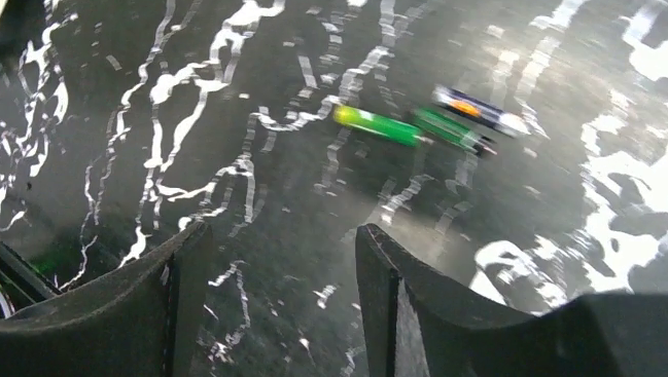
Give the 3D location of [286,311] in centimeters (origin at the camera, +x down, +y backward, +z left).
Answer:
(7.5, -27.1, 2.9)

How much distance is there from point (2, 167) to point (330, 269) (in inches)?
10.73

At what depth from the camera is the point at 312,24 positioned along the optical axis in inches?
9.24

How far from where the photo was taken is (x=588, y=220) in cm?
21.3

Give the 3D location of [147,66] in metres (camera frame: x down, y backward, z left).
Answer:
(-0.077, -0.271, 0.117)

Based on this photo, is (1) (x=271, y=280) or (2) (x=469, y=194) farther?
(1) (x=271, y=280)

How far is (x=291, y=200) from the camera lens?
0.842ft

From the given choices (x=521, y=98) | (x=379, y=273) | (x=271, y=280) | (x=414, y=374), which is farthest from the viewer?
(x=271, y=280)

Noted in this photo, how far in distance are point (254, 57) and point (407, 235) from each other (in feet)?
0.426

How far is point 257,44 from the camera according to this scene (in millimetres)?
246

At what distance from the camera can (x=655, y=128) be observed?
0.199 meters

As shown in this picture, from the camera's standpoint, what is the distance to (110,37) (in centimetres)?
27.5

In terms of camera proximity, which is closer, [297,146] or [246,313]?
[297,146]

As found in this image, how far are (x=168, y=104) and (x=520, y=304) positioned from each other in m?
0.229

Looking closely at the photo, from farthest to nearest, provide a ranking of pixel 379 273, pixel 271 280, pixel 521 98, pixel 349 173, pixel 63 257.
pixel 63 257, pixel 271 280, pixel 349 173, pixel 521 98, pixel 379 273

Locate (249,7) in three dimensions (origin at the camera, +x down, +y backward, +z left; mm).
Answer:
(-101, -244, 47)

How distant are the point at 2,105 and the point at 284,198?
0.781 feet

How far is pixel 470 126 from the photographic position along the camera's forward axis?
220 mm

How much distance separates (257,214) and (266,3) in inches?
4.72

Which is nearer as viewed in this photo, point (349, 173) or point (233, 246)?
point (349, 173)

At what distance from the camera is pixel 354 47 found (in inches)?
9.08

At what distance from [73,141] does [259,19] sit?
16.5 cm

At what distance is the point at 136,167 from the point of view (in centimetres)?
28.7
